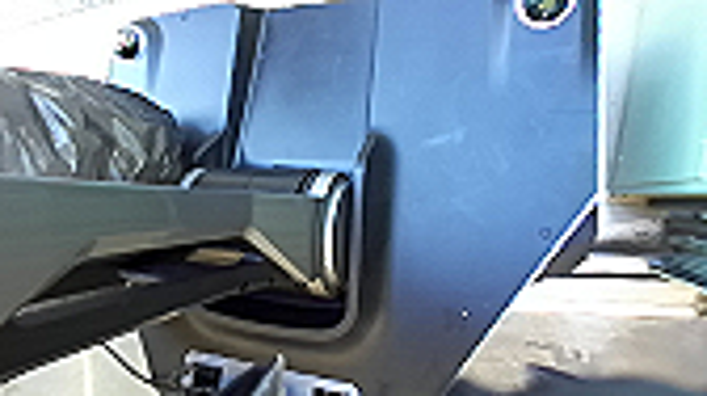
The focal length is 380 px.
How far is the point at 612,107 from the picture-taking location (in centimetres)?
49.6

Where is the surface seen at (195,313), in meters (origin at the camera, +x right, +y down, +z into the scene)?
(-0.182, 0.135, 0.441)

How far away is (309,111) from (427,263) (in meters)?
0.23

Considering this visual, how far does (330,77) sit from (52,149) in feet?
0.94

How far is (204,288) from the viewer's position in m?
0.23

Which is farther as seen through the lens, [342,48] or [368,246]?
[342,48]

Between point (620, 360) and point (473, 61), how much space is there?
1.765 ft

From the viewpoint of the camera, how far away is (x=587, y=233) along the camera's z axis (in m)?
0.36

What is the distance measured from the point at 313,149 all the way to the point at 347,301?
182 millimetres

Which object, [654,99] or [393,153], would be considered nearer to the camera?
[393,153]

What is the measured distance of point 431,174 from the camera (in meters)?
0.39

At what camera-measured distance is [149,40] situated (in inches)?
21.38

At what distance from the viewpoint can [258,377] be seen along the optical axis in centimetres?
41.3

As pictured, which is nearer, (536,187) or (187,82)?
(536,187)

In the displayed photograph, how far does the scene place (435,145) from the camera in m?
0.39

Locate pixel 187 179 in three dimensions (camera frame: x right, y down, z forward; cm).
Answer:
(-17.0, -1.9, 39.0)

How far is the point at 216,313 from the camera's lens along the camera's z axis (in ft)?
1.37
